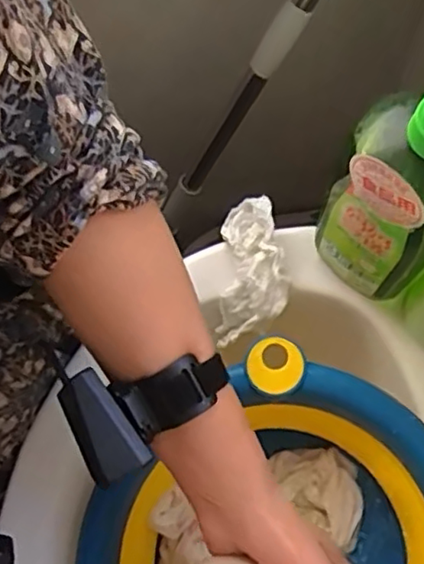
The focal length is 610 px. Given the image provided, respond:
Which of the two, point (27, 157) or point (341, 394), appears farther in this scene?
point (341, 394)

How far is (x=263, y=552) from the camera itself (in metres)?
0.39

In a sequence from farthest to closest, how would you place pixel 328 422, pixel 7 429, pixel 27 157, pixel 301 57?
pixel 301 57 > pixel 328 422 > pixel 7 429 > pixel 27 157

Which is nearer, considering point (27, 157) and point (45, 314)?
point (27, 157)

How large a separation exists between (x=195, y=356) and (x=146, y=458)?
6.7 centimetres

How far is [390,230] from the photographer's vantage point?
0.39 metres

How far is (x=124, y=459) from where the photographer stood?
0.37 meters

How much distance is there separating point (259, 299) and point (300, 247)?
0.210ft

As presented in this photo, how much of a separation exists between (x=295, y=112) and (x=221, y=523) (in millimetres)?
535

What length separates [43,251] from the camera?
0.35 m

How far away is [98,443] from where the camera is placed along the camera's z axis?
0.37 meters

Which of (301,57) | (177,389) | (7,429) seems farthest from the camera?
(301,57)

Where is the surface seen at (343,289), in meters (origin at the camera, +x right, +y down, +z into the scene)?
(0.122, 0.007, 0.559)

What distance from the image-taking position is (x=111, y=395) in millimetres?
378

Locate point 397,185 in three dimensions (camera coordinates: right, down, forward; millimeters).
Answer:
(106, -55, 344)

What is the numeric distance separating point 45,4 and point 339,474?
18.48 inches

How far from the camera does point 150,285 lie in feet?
1.21

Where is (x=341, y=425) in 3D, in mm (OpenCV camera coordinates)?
(118, 130, 548)

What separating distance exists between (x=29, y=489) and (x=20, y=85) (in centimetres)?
39.6

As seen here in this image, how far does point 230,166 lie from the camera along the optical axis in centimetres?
87.2

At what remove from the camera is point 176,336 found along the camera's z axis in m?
0.38

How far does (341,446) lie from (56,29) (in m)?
0.43

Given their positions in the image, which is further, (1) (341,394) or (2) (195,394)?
(1) (341,394)
